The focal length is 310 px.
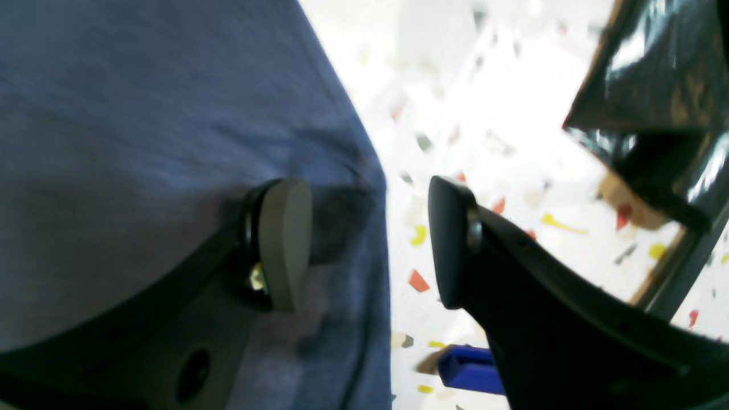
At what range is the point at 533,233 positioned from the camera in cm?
16.7

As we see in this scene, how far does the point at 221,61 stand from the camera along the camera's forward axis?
0.460 ft

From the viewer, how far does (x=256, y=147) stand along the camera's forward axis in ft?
0.49

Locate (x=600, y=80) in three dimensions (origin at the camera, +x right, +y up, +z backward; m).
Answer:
(0.115, 0.061, -0.152)

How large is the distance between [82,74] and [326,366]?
0.603 ft

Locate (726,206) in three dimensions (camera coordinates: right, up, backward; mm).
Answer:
(170, 0, -143)

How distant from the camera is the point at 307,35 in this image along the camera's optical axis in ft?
0.46

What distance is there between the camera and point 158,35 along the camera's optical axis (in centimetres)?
13.6

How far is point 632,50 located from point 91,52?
0.25 metres

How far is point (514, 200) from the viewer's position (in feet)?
0.54

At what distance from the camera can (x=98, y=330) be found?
0.173ft

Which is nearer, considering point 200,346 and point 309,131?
point 200,346

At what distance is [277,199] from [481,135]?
4.44 inches

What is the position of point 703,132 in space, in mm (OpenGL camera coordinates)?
(154, 33, -139)

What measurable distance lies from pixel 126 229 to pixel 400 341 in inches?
5.96

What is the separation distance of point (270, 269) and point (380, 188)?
3.32 inches

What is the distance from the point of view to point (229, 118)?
0.14 m

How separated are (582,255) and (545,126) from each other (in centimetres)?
7.4

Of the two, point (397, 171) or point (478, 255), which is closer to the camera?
point (478, 255)

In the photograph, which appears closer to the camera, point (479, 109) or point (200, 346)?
point (200, 346)

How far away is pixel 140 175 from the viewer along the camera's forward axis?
14.7 centimetres
